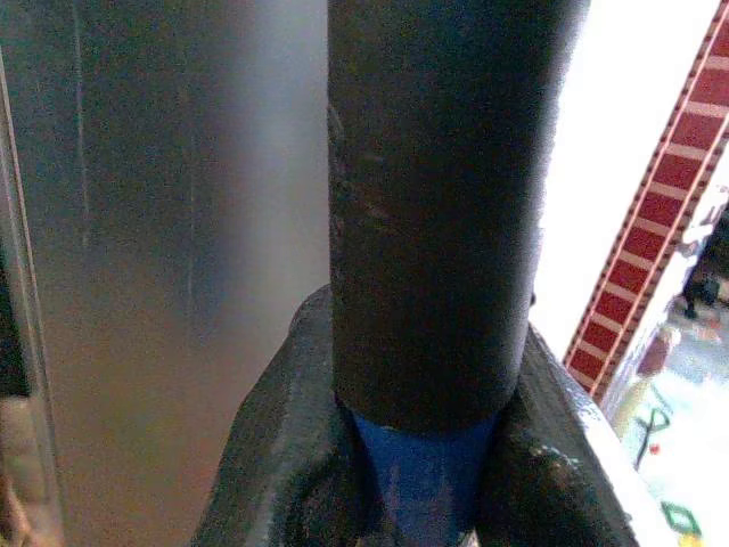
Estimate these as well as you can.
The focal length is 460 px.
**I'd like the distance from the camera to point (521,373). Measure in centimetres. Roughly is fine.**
7

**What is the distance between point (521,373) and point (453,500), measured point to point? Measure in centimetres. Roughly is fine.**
2

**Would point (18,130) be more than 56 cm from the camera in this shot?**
No.

